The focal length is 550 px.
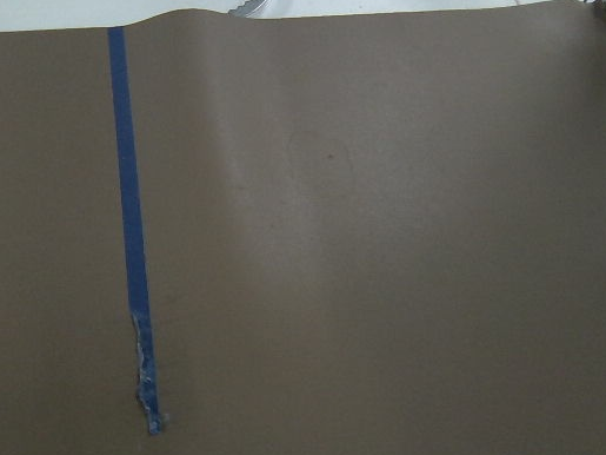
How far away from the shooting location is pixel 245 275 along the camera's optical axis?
11.55 inches

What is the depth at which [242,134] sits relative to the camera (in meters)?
0.334

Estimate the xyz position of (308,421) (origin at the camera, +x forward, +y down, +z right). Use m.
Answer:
(0.266, 0.094, 0.003)

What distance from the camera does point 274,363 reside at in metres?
0.275

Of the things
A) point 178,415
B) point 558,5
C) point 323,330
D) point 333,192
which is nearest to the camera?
point 178,415

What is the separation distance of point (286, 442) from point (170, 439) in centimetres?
5.5

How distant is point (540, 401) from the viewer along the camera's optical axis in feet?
0.946

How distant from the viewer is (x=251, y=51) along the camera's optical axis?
0.364m

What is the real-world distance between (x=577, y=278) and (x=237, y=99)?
0.758ft

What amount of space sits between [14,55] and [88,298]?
16.9 cm

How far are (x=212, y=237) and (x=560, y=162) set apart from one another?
232mm

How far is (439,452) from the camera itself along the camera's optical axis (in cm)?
26.9

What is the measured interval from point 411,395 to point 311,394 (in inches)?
2.02

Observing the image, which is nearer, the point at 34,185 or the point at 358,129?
the point at 34,185

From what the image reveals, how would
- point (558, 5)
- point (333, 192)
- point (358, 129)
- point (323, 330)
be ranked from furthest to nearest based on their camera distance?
point (558, 5), point (358, 129), point (333, 192), point (323, 330)

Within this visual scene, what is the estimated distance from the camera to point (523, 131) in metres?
0.370

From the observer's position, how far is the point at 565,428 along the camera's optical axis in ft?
0.931

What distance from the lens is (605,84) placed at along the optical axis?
0.402m

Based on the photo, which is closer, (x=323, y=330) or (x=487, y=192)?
(x=323, y=330)

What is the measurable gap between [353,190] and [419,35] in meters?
0.143

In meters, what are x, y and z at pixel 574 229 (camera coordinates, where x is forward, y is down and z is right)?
(0.342, 0.001, 0.166)

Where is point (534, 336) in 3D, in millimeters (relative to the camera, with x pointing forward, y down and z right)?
(305, 60, 127)

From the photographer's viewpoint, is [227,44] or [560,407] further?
[227,44]
